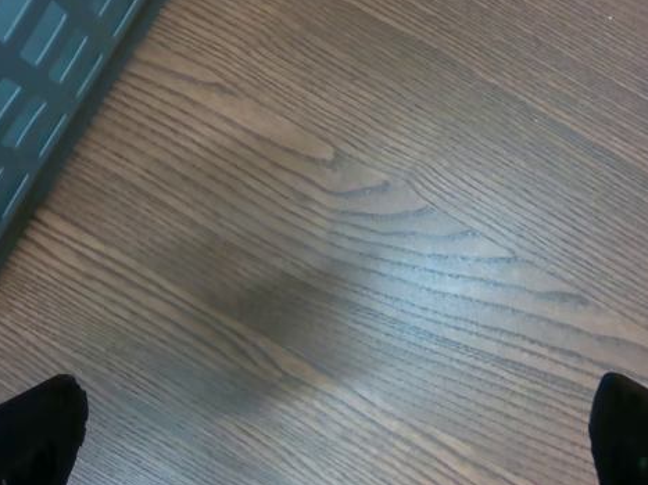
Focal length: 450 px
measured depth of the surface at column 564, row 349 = 0.288 m
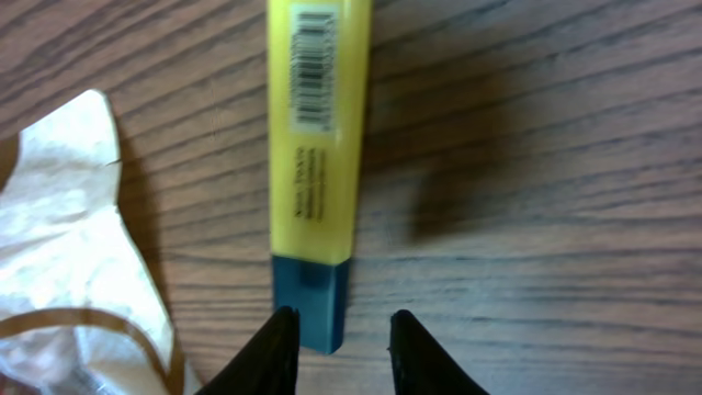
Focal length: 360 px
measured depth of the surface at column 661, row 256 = 0.097 m
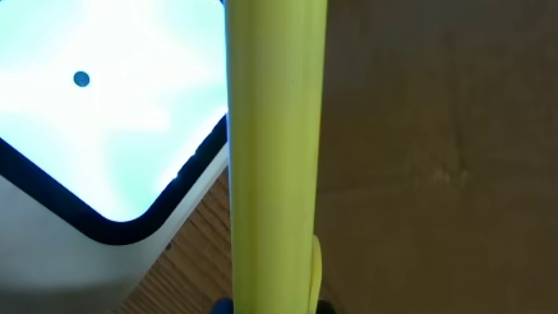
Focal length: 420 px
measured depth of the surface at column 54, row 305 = 0.111 m
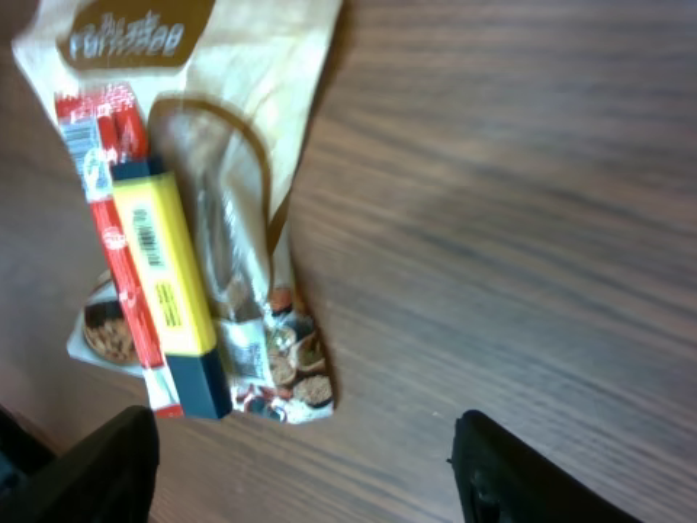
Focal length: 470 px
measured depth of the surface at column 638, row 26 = 0.136 m
